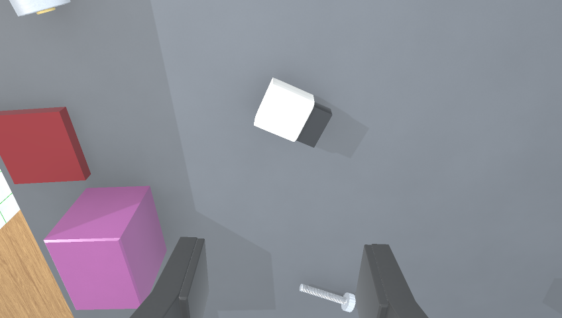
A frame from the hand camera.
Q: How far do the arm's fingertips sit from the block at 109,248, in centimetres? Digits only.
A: 14.3
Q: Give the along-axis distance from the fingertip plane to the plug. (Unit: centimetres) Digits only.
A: 11.6
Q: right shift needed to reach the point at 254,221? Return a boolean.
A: False
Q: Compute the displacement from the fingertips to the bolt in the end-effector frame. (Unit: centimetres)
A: right 4.8; down 16.0; forward 12.7
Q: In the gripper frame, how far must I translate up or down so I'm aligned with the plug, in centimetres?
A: up 0.5
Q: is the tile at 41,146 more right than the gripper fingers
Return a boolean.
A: False
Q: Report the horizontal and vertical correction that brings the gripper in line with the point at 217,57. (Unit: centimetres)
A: left 4.0; up 3.3
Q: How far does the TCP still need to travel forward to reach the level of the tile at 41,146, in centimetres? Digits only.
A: 12.5
